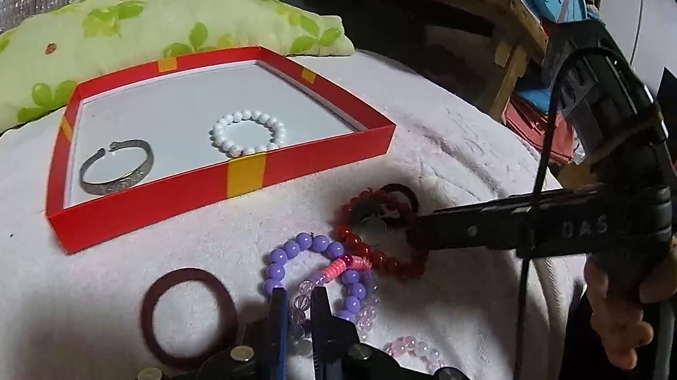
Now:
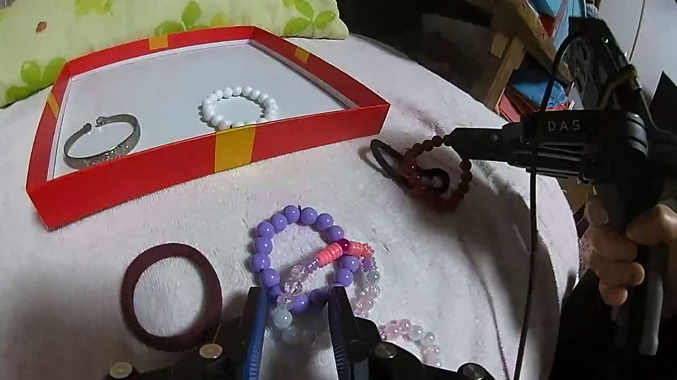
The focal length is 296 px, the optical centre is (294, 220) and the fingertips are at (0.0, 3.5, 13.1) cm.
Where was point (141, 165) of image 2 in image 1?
[156, 192]
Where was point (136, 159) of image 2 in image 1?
[152, 187]
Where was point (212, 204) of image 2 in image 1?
[225, 229]
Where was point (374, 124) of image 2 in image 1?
[381, 145]
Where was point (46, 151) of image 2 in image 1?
[62, 175]
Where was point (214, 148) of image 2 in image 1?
[227, 176]
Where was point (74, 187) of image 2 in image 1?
[92, 213]
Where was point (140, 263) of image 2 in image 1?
[158, 287]
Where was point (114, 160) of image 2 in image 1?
[130, 188]
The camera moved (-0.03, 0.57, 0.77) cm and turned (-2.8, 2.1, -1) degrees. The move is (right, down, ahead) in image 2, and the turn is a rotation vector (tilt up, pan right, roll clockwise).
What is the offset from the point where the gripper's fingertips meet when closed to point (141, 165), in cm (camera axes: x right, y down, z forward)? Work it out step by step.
In image 1: (156, 192)
Lens distortion: too large to triangulate
Estimated depth ≈ 14.1 cm
Right of the camera ≈ -8.2 cm
Down from the camera ≈ -2.9 cm
Offset = (right, down, depth) − fingertips = (-8.2, -2.9, 14.1) − (0.0, 3.5, 13.1) = (-8.2, -6.4, 1.0) cm
Between the fingers? no
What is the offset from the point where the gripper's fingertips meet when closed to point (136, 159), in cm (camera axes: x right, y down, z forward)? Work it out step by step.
In image 1: (152, 187)
Lens distortion: too large to triangulate
Estimated depth ≈ 13.7 cm
Right of the camera ≈ -8.3 cm
Down from the camera ≈ -3.2 cm
Offset = (right, down, depth) − fingertips = (-8.3, -3.2, 13.7) − (0.0, 3.5, 13.1) = (-8.3, -6.7, 0.6) cm
Between the fingers? no
